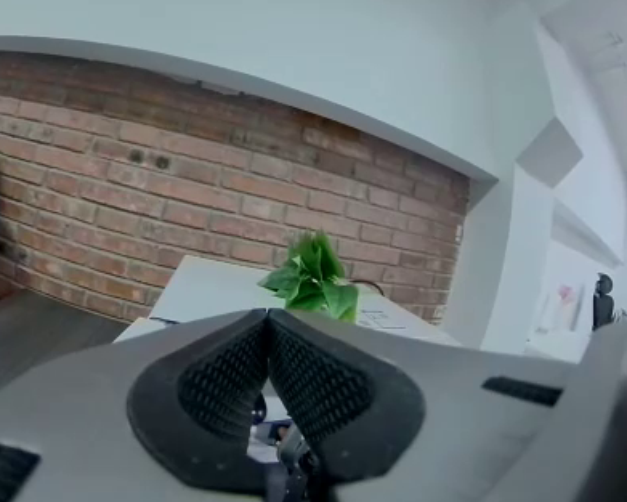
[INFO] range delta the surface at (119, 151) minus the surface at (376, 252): -12.8in
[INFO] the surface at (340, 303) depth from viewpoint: 13.3in
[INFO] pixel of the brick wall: (125, 190)
